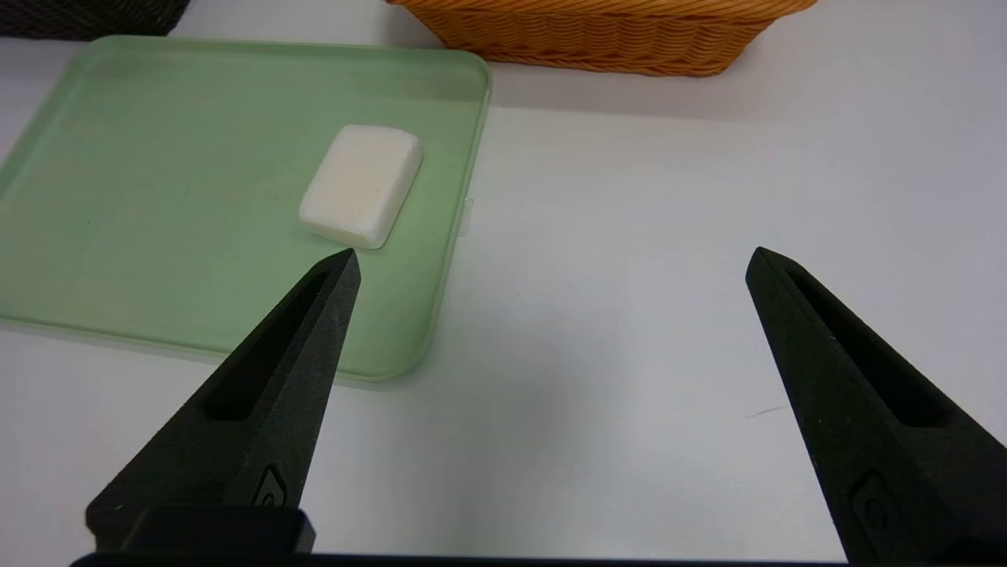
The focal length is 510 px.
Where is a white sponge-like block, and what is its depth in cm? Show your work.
Location: (361, 184)
Edges: (335, 239), (387, 126)
Size in pixels = √((387 − 335)² + (239 − 126)²) = 124 px
Actual size ≈ 8.8 cm
Depth = focal length × actual size ÷ size in pixels = 510 × 8.8 ÷ 124 = 36.2 cm
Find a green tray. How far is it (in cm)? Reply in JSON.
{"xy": [158, 189], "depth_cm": 39.2}
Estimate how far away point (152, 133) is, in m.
0.417
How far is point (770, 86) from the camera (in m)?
0.377
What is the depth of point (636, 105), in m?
0.381
